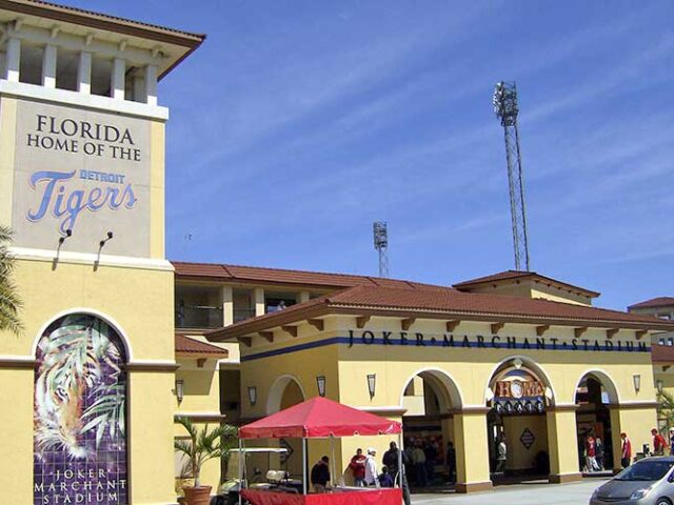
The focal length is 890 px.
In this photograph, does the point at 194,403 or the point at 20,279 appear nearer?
the point at 20,279

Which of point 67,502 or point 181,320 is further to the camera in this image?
point 181,320

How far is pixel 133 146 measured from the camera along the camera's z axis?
22.6m

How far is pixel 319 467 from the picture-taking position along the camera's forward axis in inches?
854

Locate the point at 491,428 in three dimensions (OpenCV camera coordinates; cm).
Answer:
(593, 679, 3453)

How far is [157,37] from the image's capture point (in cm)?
2301

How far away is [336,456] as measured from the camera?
77.5 ft

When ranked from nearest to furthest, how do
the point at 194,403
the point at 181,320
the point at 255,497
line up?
the point at 255,497, the point at 194,403, the point at 181,320

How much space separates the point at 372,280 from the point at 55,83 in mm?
24547

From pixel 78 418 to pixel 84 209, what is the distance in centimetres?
499

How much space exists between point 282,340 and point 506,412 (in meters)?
7.67

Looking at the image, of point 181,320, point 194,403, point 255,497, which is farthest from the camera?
point 181,320

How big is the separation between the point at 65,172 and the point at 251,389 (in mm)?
10303

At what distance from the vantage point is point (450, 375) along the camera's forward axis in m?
26.6

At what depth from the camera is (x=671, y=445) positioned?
3118cm

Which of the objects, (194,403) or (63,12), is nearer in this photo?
(63,12)

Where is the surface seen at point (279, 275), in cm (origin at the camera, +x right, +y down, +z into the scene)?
(-255, 101, 3968)

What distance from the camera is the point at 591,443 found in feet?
104

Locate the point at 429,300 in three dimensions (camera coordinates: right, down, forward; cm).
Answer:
(283, 147, 2756)

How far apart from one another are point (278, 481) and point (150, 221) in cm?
725

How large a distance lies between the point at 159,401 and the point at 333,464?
452cm

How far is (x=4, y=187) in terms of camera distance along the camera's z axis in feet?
67.9

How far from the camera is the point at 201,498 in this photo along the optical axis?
22.6 m
